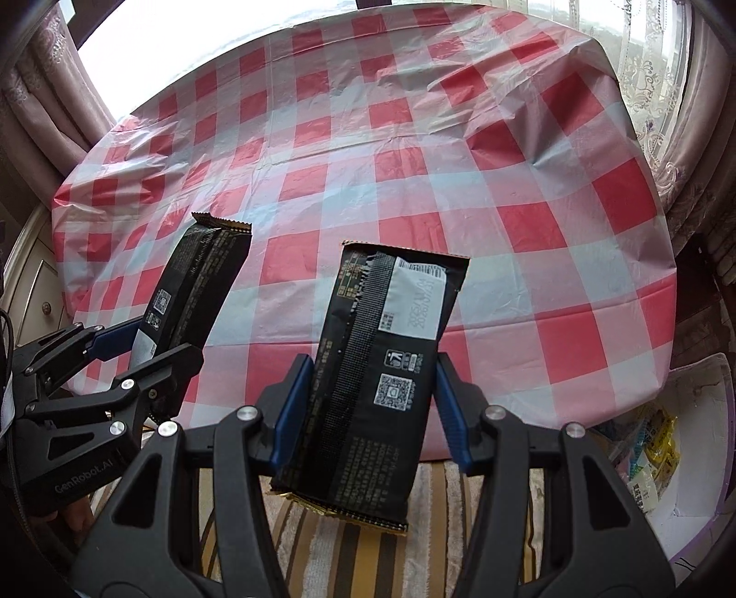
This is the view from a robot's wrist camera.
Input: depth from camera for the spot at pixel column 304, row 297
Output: 22.9cm
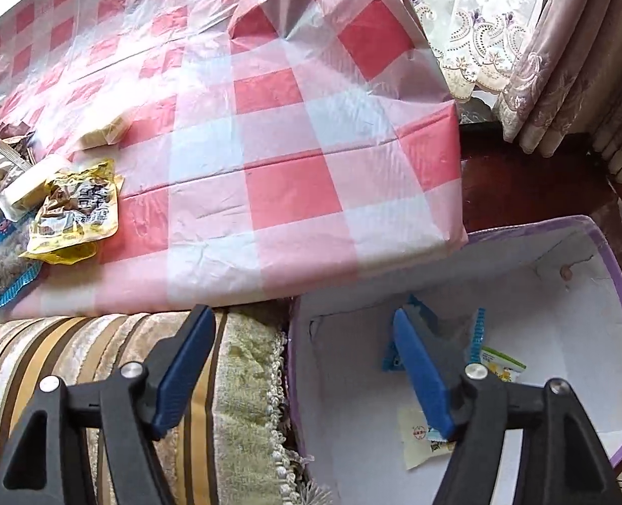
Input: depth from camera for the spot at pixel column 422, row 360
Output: 8.6cm
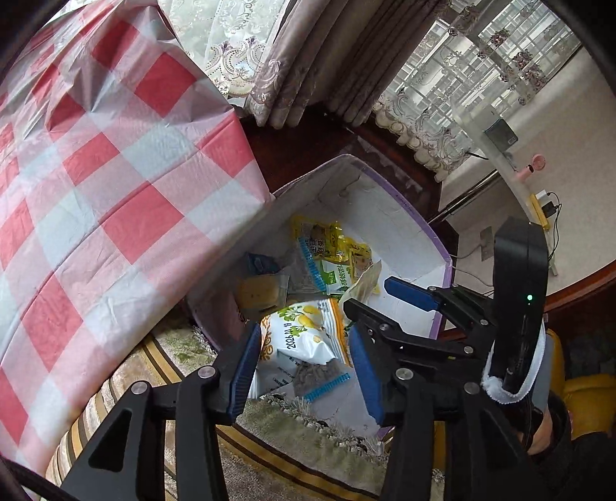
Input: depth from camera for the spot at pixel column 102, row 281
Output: 12.2cm
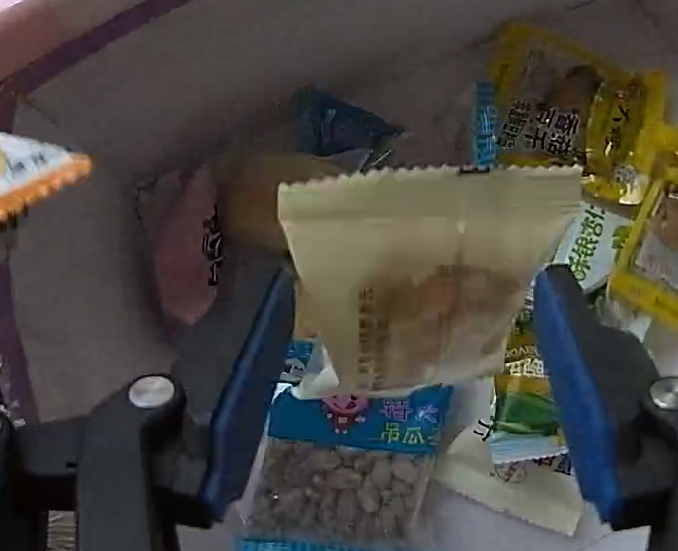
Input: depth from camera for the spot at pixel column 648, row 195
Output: 23.2cm
